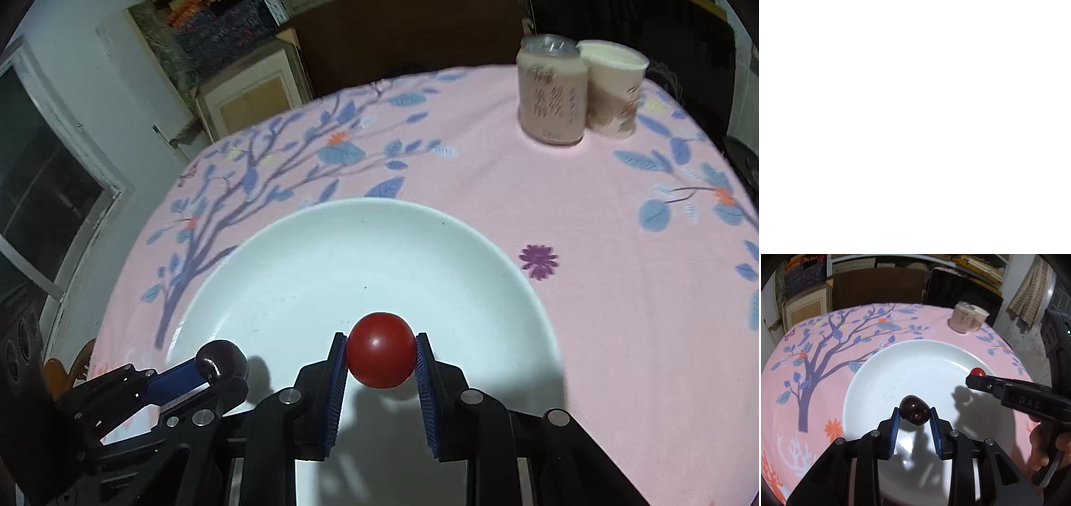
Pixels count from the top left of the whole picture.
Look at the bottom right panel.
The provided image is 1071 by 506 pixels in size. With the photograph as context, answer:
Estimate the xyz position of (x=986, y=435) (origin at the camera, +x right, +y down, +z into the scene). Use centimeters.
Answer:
(11.6, 8.6, 14.9)

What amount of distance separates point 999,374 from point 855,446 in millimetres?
323

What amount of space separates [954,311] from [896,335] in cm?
19.2

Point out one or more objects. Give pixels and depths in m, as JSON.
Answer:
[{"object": "dark plum", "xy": [914, 412], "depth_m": 0.105}, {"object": "bare white plate", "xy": [880, 378], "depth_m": 0.166}]

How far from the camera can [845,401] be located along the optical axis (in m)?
0.117

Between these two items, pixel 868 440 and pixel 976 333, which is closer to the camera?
pixel 868 440

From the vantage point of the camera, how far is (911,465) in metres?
0.115

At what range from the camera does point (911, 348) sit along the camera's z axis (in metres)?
0.197

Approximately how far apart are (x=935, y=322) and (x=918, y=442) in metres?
0.328

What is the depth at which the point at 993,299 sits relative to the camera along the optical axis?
0.927m

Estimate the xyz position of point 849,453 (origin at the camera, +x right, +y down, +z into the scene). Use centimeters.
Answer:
(-4.2, 4.7, 5.9)

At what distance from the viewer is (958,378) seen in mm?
205

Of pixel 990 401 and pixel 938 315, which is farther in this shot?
pixel 938 315

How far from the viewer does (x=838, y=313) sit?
29.0cm

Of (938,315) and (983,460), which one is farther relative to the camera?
(938,315)

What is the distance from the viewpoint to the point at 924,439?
0.139 metres

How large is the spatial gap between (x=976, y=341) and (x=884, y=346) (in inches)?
10.80

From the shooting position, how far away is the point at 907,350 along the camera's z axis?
194 mm
